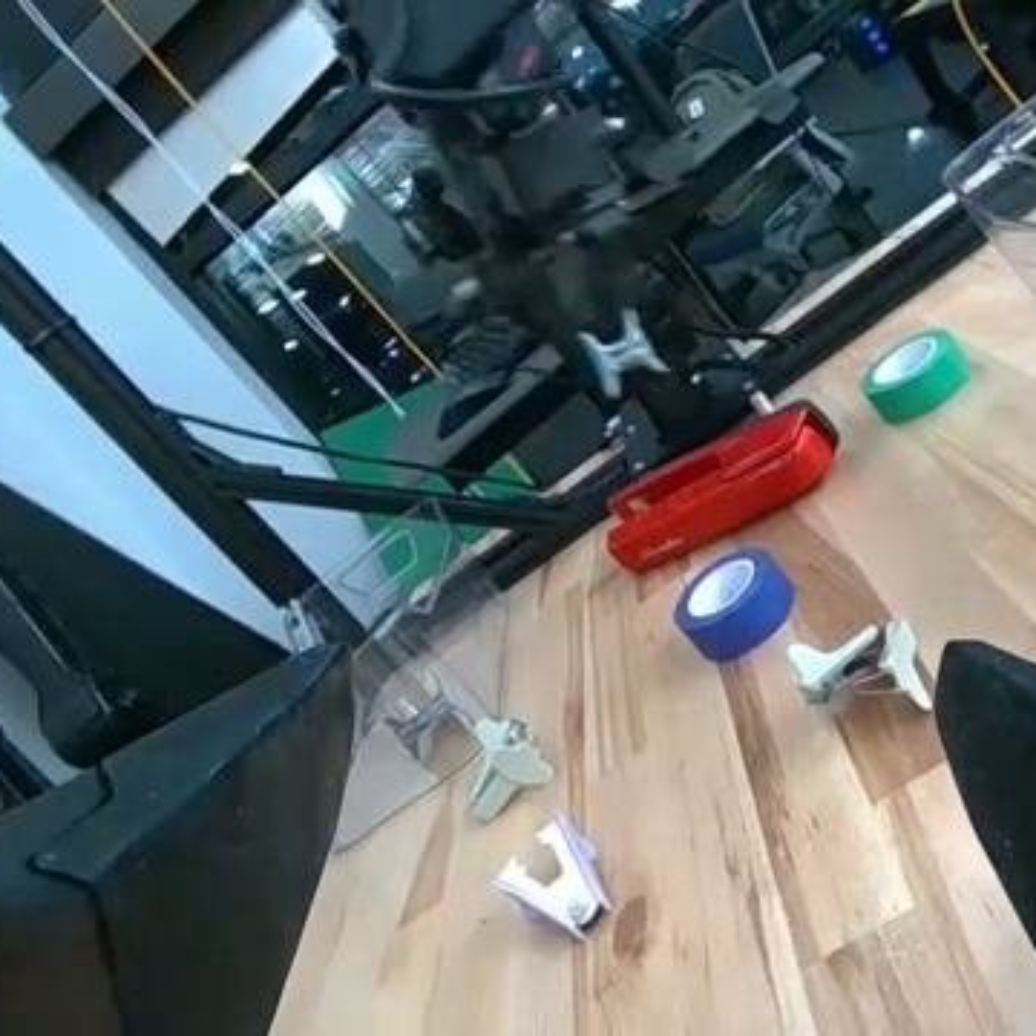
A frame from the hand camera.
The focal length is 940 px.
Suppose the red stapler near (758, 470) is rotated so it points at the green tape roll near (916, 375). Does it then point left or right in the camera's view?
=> right
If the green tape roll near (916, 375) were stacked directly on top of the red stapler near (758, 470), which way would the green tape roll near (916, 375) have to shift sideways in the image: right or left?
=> left
